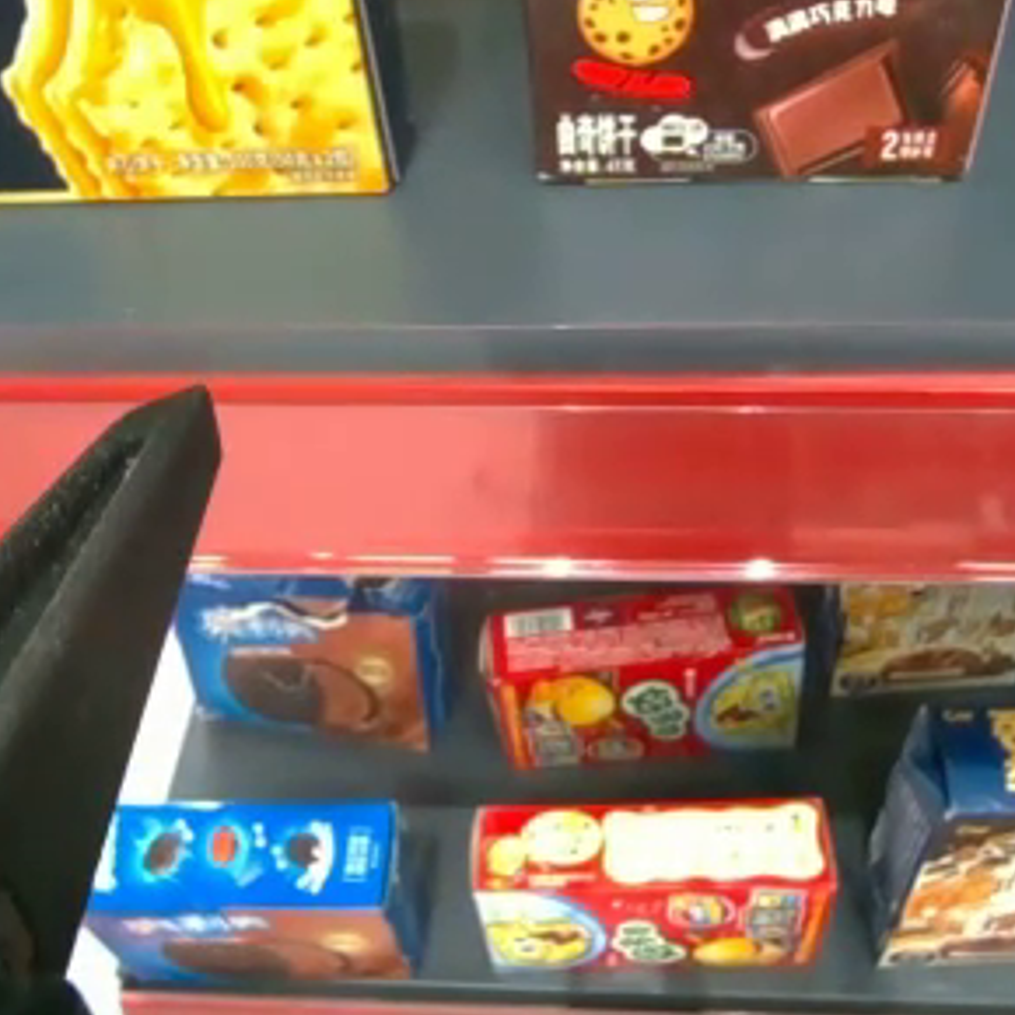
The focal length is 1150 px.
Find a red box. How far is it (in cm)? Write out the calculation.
Position in the image: (635, 677)
Edge pixels: (490, 690), (803, 663)
Span in the image = √((803 − 490)² + (690 − 663)²) = 314 px
Actual span ≈ 13.8 cm
Depth = focal length × actual span ÷ span in the image = 1150 × 13.8 ÷ 314 = 50.5 cm
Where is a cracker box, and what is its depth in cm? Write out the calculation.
Position in the image: (621, 887)
Edge pixels: (474, 888), (834, 881)
Span in the image = √((834 − 474)² + (888 − 881)²) = 360 px
Actual span ≈ 13.8 cm
Depth = focal length × actual span ÷ span in the image = 1150 × 13.8 ÷ 360 = 44.1 cm
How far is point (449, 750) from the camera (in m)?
0.55
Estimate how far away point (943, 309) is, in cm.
20.4
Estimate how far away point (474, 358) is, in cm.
20.1
